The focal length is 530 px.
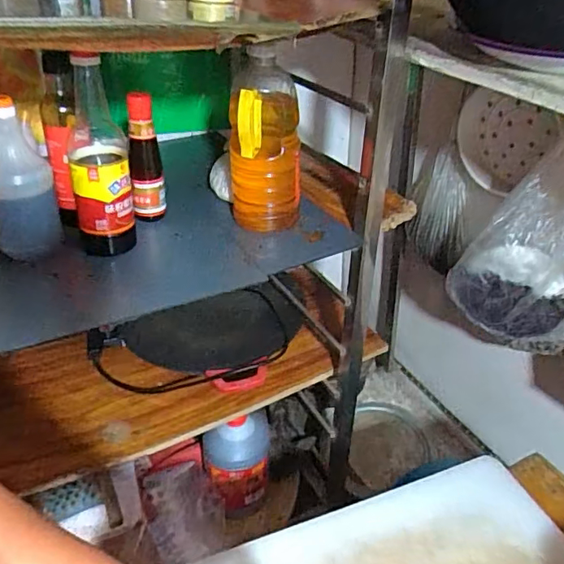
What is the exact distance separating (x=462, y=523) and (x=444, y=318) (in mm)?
607

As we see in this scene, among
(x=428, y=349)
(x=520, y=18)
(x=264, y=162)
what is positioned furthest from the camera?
(x=428, y=349)

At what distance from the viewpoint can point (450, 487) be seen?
697mm

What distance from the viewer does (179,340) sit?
3.346 feet

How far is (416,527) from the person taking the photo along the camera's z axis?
2.151 feet

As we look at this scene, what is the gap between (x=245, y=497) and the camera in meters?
1.090

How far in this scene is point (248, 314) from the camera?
1.080 metres

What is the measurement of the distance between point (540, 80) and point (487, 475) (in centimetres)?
50.1

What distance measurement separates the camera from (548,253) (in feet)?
2.509

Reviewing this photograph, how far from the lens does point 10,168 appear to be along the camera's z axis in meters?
0.659

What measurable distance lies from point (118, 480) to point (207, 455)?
0.166 m

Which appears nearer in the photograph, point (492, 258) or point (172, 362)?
point (492, 258)

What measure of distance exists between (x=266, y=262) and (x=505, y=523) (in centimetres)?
45.0

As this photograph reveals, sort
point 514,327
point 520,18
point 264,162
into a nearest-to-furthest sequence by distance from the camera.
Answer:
point 520,18
point 264,162
point 514,327

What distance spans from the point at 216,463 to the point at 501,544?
21.77 inches

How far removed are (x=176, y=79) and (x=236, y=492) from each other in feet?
2.767

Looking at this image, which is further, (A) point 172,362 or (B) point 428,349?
(B) point 428,349

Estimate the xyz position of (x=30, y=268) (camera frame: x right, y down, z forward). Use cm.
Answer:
(-33.6, -1.9, 71.9)

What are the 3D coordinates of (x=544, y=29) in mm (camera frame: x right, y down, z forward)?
(247, -237, 478)

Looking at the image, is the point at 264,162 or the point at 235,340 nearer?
the point at 264,162

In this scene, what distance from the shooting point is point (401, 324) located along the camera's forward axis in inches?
52.74

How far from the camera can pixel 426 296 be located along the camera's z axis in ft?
4.014

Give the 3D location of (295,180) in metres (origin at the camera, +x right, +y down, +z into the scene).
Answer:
(0.020, -0.154, 0.792)
